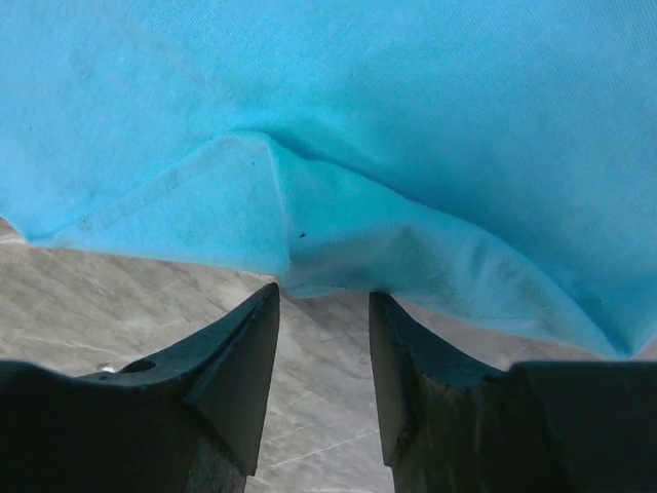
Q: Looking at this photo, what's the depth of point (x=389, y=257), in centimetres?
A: Roughly 12.8 centimetres
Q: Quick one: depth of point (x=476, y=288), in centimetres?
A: Roughly 13.1 centimetres
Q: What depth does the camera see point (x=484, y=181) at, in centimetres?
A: Roughly 11.6 centimetres
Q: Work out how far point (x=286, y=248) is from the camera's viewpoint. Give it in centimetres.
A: Roughly 12.9 centimetres
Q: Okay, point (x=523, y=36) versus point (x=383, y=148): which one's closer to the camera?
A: Point (x=523, y=36)
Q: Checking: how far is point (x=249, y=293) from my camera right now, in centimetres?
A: Roughly 15.9 centimetres
